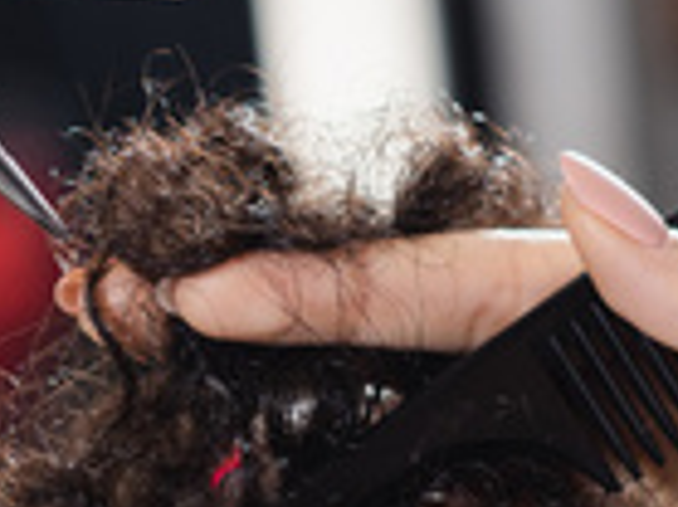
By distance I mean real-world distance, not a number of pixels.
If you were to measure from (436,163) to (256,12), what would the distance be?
191cm

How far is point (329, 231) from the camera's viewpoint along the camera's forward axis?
2.00 ft

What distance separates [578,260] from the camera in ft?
2.03

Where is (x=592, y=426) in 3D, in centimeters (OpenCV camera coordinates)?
(6, 4, 59)

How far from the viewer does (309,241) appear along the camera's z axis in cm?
60

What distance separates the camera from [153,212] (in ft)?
2.01

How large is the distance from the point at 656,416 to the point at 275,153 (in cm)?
11

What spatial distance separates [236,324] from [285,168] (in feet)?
0.16

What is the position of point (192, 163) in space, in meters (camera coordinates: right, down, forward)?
(-0.04, -0.02, 0.62)

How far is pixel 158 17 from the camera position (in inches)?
99.6

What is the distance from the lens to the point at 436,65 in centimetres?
257

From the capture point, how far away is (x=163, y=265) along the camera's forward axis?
2.00ft

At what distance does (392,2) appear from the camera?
2557 millimetres

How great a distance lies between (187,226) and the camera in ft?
1.99

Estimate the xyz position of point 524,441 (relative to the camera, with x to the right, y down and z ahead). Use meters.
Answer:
(0.04, 0.04, 0.58)
